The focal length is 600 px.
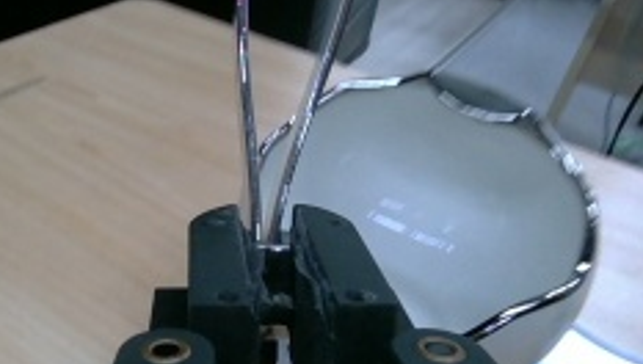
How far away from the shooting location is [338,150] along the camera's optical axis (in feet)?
0.934

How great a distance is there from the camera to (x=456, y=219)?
0.283 meters

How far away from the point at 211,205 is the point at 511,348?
0.662ft

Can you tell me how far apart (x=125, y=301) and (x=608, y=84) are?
1428mm

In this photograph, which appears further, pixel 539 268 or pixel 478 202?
pixel 478 202

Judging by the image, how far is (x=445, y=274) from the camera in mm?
273

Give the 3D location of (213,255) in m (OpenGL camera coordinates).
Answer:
(-0.016, -0.011, -0.089)

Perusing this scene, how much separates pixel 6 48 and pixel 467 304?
1.388 ft

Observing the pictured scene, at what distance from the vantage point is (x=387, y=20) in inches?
106.33

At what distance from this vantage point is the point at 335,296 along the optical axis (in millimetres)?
79

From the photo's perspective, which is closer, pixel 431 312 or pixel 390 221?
pixel 431 312

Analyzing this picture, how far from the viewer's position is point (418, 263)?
0.281 metres

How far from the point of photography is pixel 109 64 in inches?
18.99

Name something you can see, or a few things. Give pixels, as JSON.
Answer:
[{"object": "wire whisk", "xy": [244, 59]}]

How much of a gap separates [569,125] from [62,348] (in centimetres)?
177.2

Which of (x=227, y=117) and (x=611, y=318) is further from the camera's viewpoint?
(x=227, y=117)

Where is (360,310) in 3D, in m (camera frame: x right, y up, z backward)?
(0.005, -0.016, -0.078)

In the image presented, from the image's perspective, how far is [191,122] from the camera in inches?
16.91
